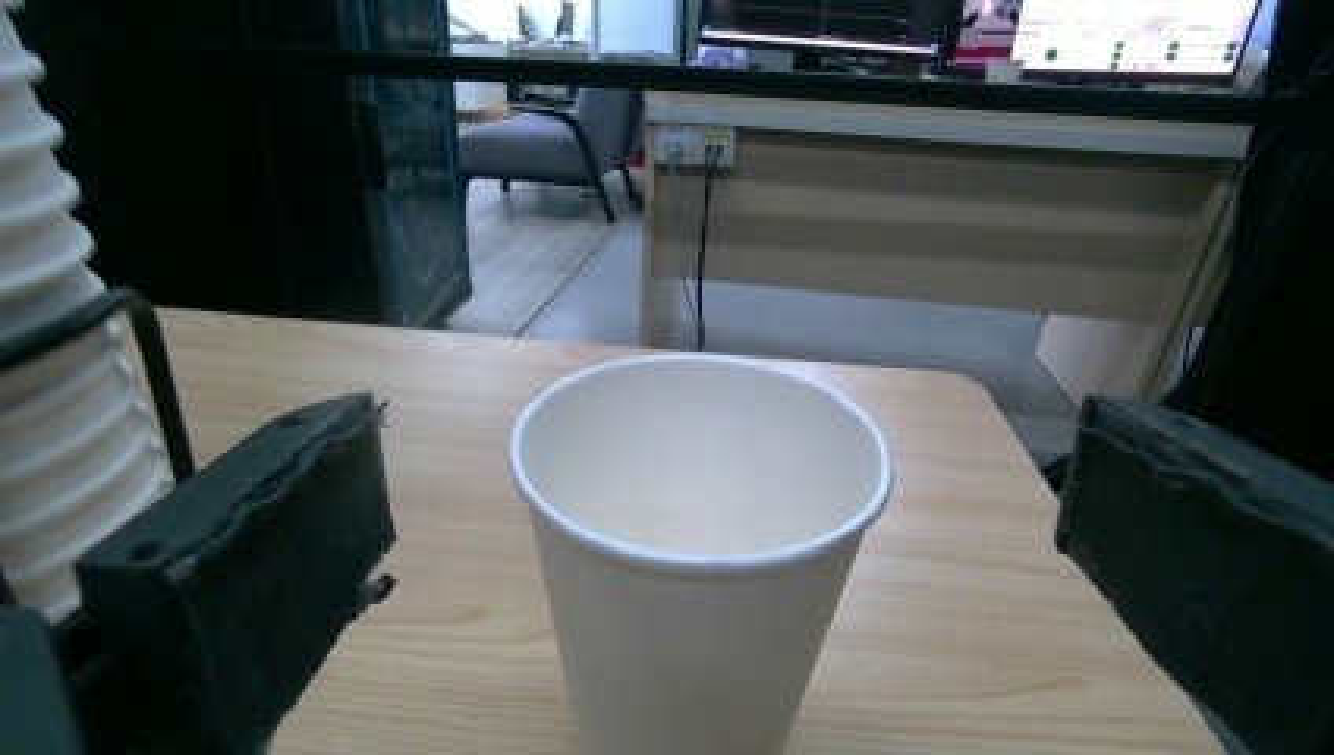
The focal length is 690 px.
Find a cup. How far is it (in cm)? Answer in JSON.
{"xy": [703, 533], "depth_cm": 21.6}
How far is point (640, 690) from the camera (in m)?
0.157
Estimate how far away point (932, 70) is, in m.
1.736
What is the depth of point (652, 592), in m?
0.136
